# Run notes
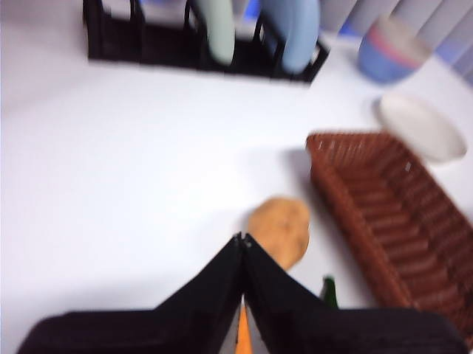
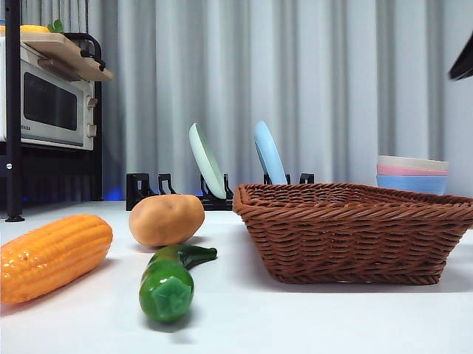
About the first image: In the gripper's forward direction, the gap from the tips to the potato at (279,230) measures 0.180 m.
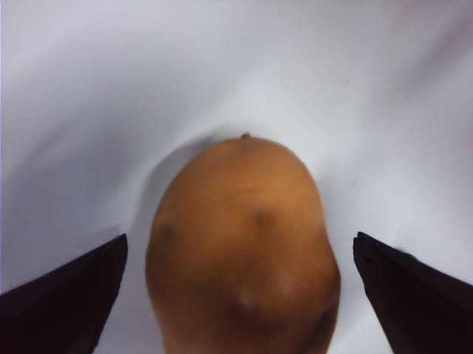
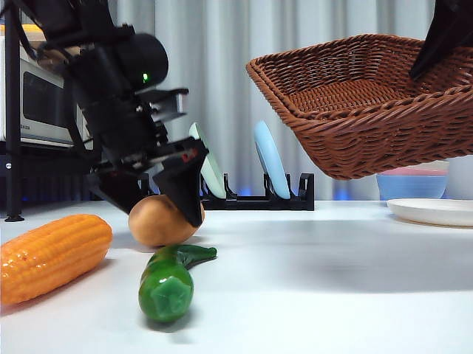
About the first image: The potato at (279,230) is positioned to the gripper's right.
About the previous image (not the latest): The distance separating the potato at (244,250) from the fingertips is 0.033 m.
